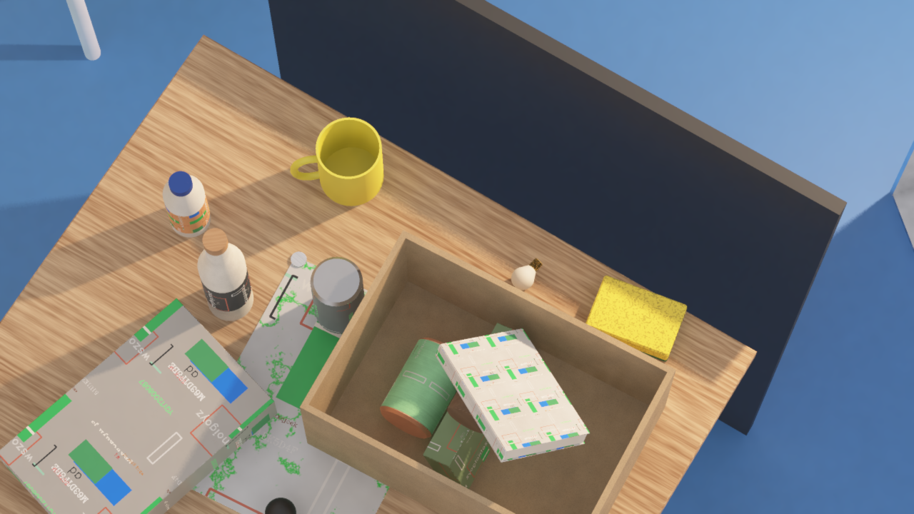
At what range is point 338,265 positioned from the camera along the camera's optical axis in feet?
10.362

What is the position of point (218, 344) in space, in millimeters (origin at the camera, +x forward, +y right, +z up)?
(3191, -303, -111)

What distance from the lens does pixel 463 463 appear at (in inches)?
123.35

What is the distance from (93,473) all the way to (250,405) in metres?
0.214

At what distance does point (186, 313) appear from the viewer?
126.15 inches

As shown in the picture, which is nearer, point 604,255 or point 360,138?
point 360,138

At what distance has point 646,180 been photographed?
3395 mm

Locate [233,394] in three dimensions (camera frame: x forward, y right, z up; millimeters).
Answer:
(3169, -282, -173)

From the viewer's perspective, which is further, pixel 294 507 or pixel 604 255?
pixel 604 255

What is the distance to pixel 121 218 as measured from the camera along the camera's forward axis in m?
3.310

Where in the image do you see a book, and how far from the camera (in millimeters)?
(512, 395), 3032 millimeters

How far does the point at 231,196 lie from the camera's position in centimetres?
332.0

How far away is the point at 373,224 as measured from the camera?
330.8 centimetres

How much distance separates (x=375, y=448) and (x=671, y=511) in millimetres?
1149

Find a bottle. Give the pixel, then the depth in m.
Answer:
(186, 204), 3.205 m

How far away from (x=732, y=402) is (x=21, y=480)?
1.317 metres

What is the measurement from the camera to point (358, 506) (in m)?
3.181

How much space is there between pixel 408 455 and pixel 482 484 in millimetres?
102

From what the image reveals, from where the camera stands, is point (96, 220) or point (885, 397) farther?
point (885, 397)
